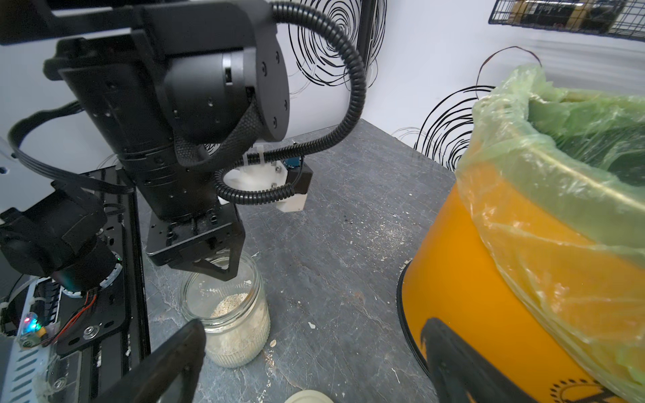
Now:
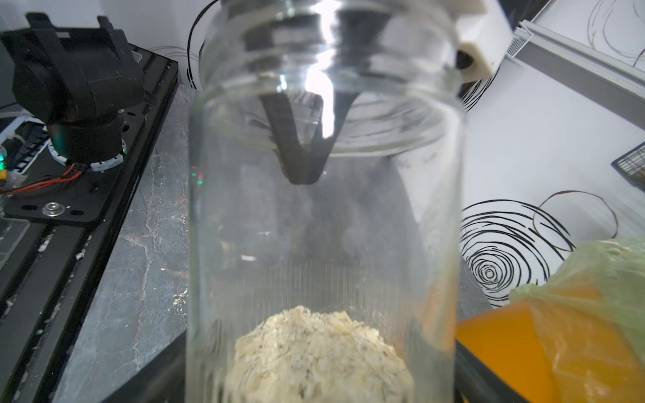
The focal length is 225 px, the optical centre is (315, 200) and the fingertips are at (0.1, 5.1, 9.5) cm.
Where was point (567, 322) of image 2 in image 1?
[470, 177]
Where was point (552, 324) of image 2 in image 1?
[465, 184]
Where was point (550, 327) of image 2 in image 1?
[464, 188]
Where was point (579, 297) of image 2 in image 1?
[472, 154]
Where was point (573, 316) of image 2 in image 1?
[471, 170]
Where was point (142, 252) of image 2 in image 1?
[172, 322]
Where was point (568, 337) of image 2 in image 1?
[472, 187]
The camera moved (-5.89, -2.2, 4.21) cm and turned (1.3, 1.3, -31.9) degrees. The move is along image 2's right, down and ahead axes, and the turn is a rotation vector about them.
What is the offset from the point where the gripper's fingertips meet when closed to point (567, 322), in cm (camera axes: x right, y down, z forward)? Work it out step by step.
Match in image 1: (470, 177)
Lens distortion: small
Corrected for the turn = (470, 177) rotated by (-1.3, -1.3, 31.9) degrees = (451, 265)
Shift in x = 451 − 567 = -116 px
Pixels from centre = 451 − 315 = 136 px
Depth = (focal length × move right − pixels from centre × move ahead) / shift = (225 × (-5.89) − 136 × 4.21) / (-116) = (-1325.25 − 572.56) / (-116) = -1897.81 / (-116) = 16.4 cm
Right of the camera ≈ 18.4 cm
Down from the camera ≈ 8.3 cm
Offset = (right, down, depth) − fingertips = (18.4, 8.3, 16.4) − (0.1, 5.1, 9.5) = (18.3, 3.2, 6.9) cm
Between the fingers? no
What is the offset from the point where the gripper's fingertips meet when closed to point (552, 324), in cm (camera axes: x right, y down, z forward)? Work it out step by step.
Match in image 1: (465, 184)
Lens distortion: small
Corrected for the turn = (465, 184) rotated by (-1.3, -1.3, 31.9) degrees = (443, 268)
Shift in x = 443 − 552 = -109 px
Pixels from centre = 443 − 315 = 128 px
Depth = (focal length × move right − pixels from centre × move ahead) / shift = (225 × (-5.89) − 128 × 4.21) / (-109) = (-1325.25 − 538.88) / (-109) = -1864.13 / (-109) = 17.1 cm
Right of the camera ≈ 18.0 cm
Down from the camera ≈ 8.8 cm
Offset = (right, down, depth) − fingertips = (18.0, 8.8, 17.1) − (0.1, 5.1, 9.5) = (17.9, 3.7, 7.6) cm
Between the fingers? no
